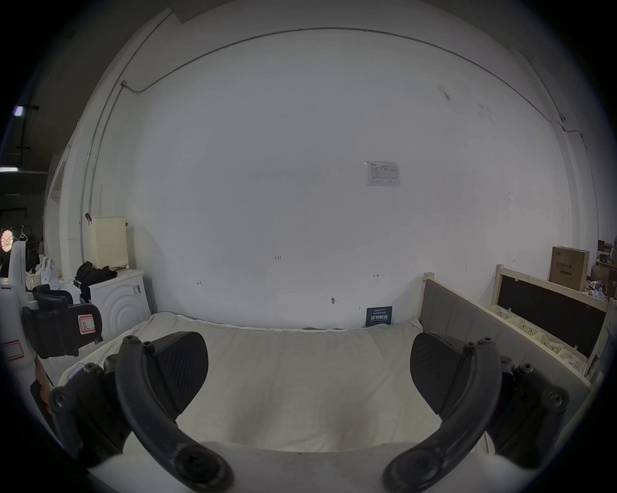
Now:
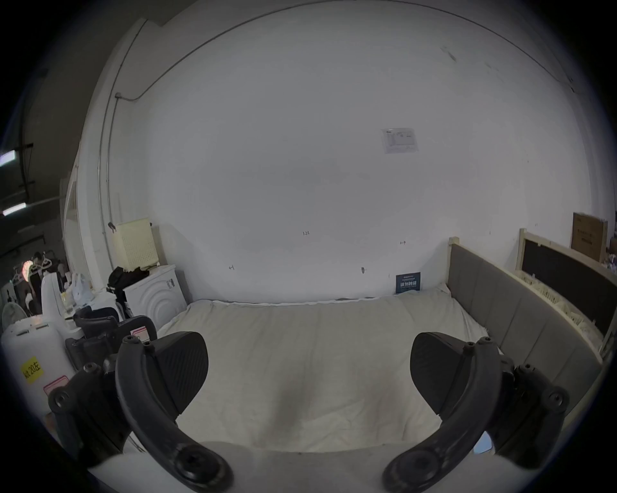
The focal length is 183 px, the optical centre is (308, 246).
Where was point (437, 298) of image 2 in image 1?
[409, 333]
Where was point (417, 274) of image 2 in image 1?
[389, 308]
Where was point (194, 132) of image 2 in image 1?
[184, 138]
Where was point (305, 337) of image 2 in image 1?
[266, 365]
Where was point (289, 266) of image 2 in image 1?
[257, 290]
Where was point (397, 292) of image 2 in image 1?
[367, 325]
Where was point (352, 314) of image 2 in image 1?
[318, 345]
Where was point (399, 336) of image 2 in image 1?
[366, 371]
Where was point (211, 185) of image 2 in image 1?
[190, 195]
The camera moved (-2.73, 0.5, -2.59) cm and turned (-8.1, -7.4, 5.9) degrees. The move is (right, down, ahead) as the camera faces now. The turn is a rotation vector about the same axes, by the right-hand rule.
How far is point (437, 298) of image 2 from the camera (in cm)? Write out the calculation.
Match in image 1: (409, 333)
Lens distortion: too large to triangulate
Depth ≈ 89.0 cm
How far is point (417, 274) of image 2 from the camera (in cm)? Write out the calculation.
Match in image 1: (389, 308)
Lens distortion: too large to triangulate
Depth ≈ 107.8 cm
